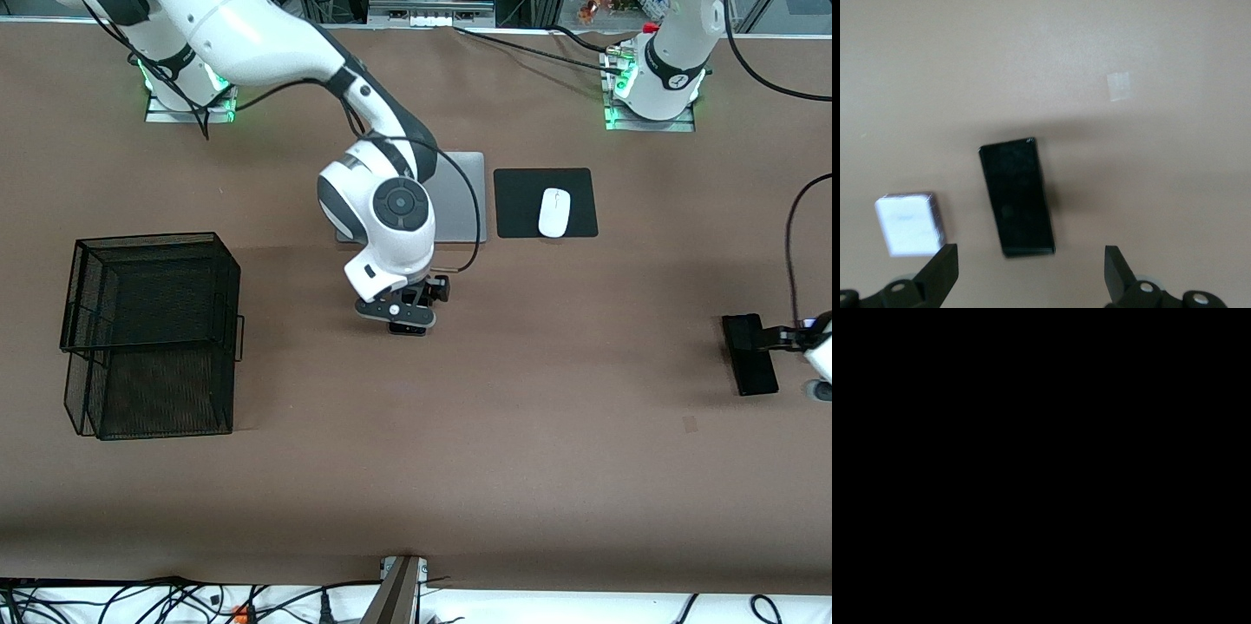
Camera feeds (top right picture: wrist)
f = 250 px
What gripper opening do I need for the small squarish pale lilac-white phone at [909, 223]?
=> 8.3 centimetres
